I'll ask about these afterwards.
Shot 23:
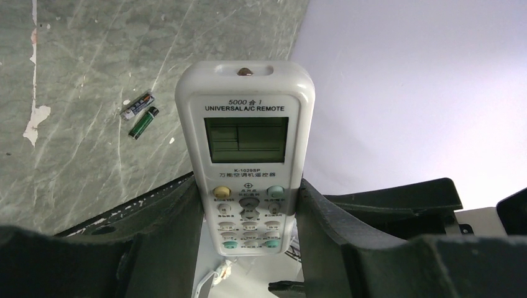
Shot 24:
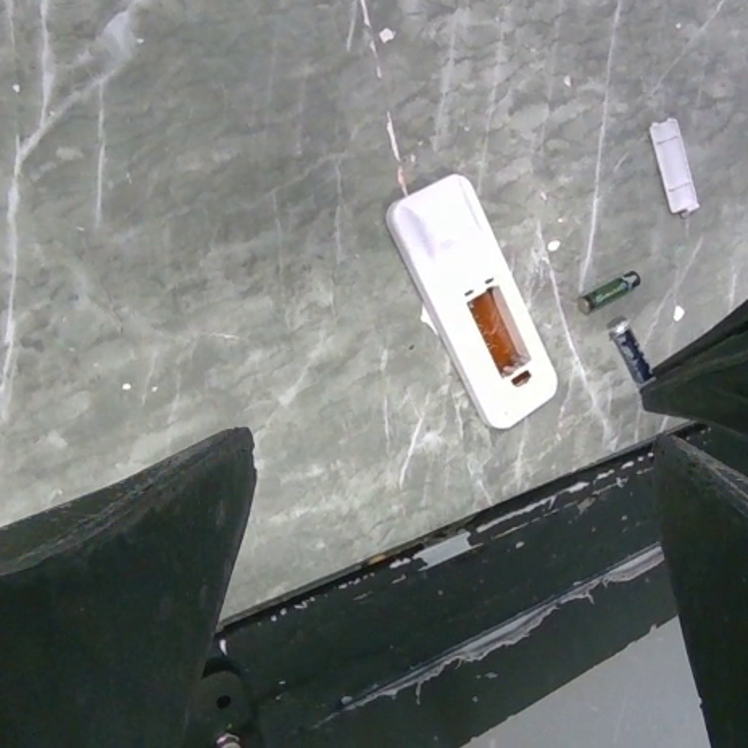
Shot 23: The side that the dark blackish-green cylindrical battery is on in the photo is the left.
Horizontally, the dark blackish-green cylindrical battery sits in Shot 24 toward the right.
